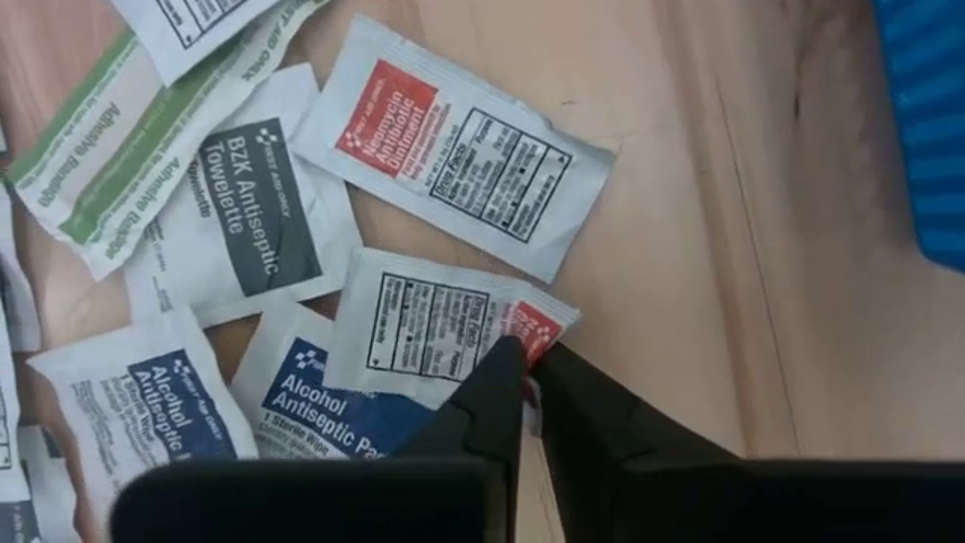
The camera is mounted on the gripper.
(1) Roughly where is the red-printed packet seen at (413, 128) relative to the camera, in centimeters? Use x right, y down, z forward for the axes and give x, y, z.
Solution: [-1.4, -3.1, 10.4]
(2) Estimate the camera-relative 3D coordinates of the orange label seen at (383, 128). Units: centimeters. Axes: x right, y down, z forward.
Solution: [-2.1, -3.1, 10.4]
